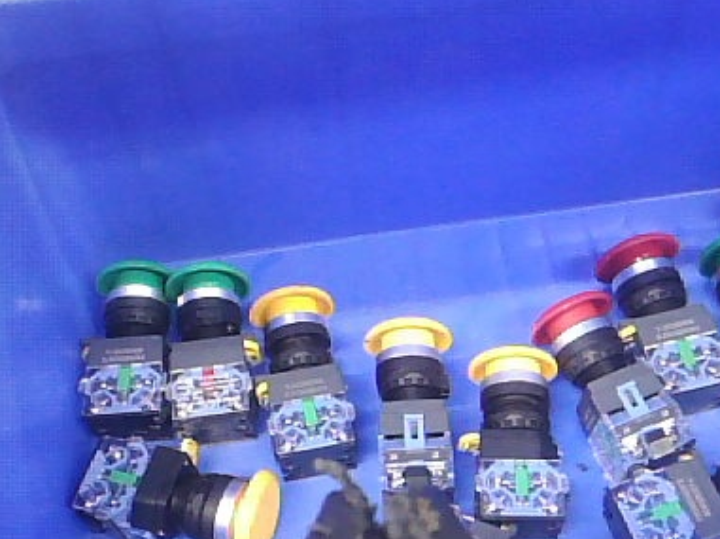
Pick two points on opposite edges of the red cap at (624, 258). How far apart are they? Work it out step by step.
Real size ~ 3.7 cm
Endpoints: (596, 269), (677, 238)
Size in pixels = sqrt((677 - 596)**2 + (269 - 238)**2) = 87 px
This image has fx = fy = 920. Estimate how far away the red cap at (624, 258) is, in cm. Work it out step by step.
Depth = focal length * real size / size in pixels = 920 * 3.7 / 87 = 39.1 cm
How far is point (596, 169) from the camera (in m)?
0.44
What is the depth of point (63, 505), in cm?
36.6
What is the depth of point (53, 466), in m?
0.36
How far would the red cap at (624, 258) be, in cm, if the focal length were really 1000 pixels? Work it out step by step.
Depth = focal length * real size / size in pixels = 1000 * 3.7 / 87 = 42.5 cm
